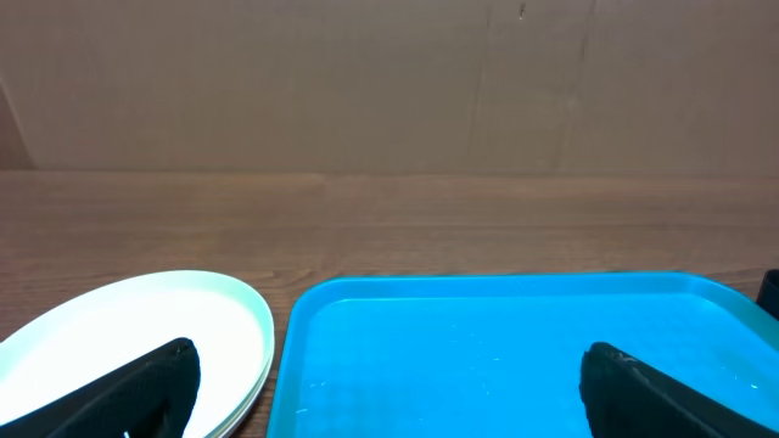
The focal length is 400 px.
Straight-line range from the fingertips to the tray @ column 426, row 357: 22.2 cm.
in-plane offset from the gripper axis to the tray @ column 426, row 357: Right 2.8 cm; down 15.6 cm.
